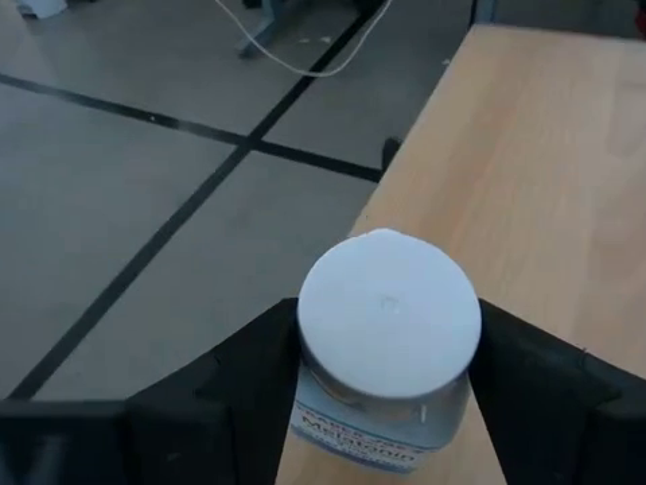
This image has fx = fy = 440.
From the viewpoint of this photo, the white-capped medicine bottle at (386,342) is 0.087 meters away.
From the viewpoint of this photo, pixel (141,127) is 2.165 meters away.
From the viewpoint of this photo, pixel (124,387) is 1.297 meters away.
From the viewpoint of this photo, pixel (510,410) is 0.080 meters away.
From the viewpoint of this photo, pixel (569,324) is 0.179 meters away.
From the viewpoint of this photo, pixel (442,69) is 2.187 meters away.
